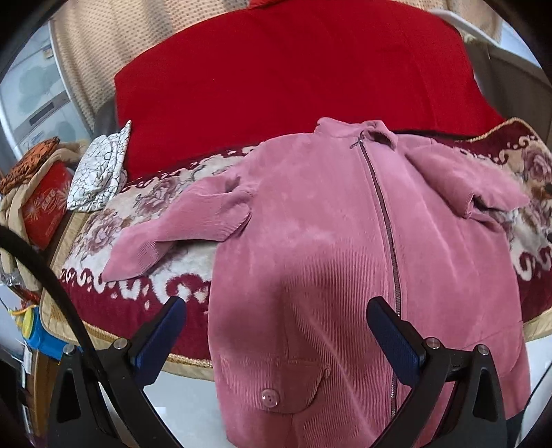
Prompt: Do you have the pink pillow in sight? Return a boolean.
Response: False

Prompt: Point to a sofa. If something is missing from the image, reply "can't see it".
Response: (114, 221)

